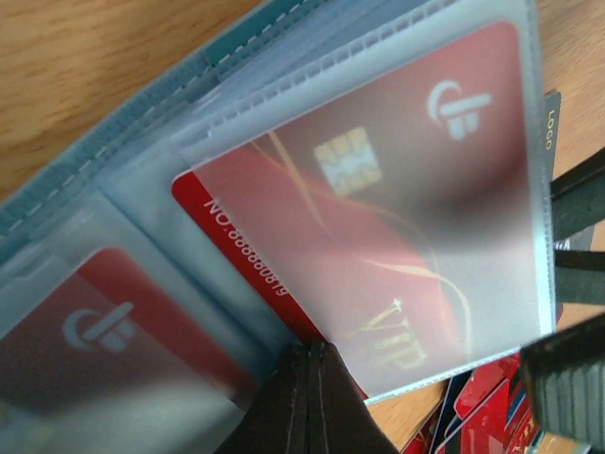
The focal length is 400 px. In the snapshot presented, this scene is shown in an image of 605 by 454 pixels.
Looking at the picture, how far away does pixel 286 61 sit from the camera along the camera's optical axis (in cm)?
6.1

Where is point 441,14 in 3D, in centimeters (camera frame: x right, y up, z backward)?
(1.9, 2.9, -5.4)

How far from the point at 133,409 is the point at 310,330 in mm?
38

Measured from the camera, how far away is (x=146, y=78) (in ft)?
0.21

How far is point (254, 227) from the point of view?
7.0 centimetres

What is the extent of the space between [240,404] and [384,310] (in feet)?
0.12

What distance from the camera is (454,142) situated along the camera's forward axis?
6.7 cm

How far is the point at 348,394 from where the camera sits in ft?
0.23

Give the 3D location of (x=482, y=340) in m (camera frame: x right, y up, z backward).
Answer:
(0.046, -0.029, -0.102)

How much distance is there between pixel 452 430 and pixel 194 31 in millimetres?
166

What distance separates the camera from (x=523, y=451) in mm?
229

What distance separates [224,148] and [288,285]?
1.24 inches

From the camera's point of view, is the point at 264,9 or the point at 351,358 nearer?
the point at 264,9

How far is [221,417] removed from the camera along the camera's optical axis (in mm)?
78

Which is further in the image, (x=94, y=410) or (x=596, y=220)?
(x=596, y=220)

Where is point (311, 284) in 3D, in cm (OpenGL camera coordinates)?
(0.2, -1.2, -8.1)

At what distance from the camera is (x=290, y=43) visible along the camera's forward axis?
65 mm

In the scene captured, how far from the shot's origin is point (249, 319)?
0.08 meters

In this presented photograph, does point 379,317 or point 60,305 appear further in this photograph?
point 379,317
